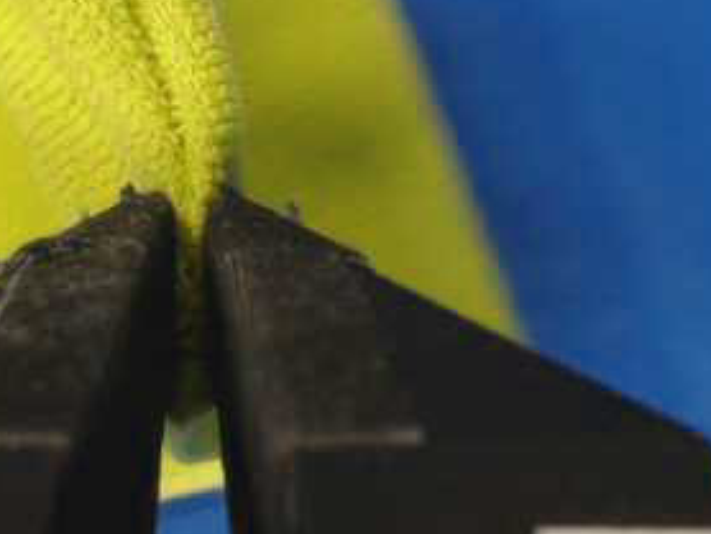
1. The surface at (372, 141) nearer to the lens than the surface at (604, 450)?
no
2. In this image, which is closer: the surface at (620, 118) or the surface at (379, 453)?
the surface at (379, 453)
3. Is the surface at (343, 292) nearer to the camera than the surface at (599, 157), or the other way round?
the surface at (343, 292)
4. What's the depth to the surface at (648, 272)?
29.7 centimeters
